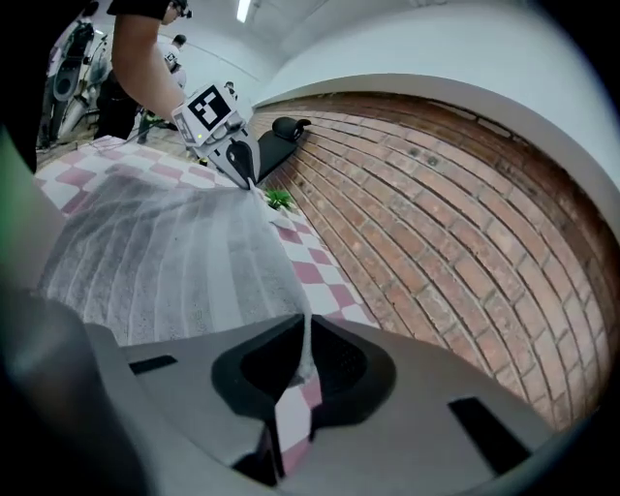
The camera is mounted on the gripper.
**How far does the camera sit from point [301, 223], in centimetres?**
56.1 cm

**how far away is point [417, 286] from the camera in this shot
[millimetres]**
317 mm

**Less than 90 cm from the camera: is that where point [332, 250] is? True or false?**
True

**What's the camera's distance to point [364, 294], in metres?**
0.406 m

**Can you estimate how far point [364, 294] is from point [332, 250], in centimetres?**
18.8 cm

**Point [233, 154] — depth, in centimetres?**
23.8 cm

